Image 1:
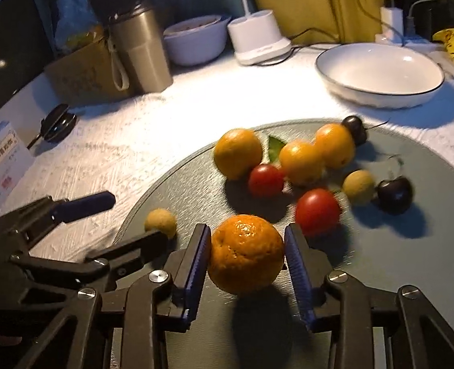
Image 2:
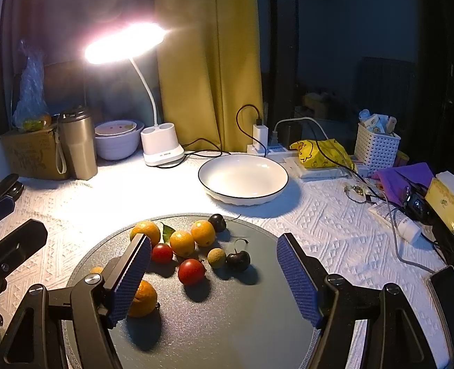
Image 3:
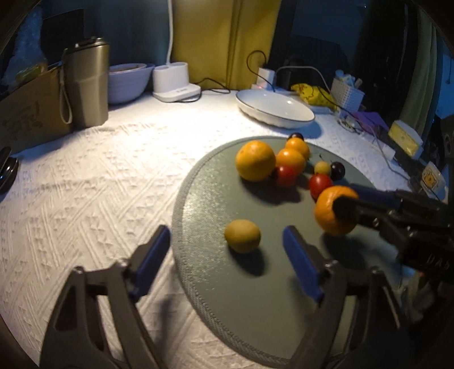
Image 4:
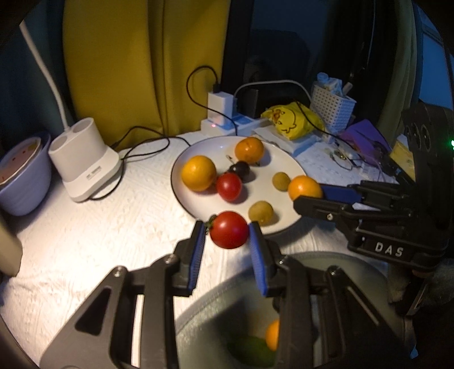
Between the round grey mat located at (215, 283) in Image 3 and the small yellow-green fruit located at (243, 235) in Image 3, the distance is 42 mm.
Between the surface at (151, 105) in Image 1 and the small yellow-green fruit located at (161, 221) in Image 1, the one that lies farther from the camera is the surface at (151, 105) in Image 1.
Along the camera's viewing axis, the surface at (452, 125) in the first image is 178 mm out.
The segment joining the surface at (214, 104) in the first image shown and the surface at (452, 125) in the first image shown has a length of 304 mm.
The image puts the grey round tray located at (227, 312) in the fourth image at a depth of 120 mm.
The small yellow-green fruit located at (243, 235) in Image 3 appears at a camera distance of 119 mm.
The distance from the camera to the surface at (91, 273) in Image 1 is 103 mm.
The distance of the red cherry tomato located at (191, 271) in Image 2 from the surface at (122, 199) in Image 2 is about 231 mm.
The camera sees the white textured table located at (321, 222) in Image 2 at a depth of 335 mm.
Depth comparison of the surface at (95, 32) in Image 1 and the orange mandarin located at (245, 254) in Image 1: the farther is the surface at (95, 32) in Image 1.
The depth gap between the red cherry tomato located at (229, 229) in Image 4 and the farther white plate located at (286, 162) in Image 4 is 144 mm.
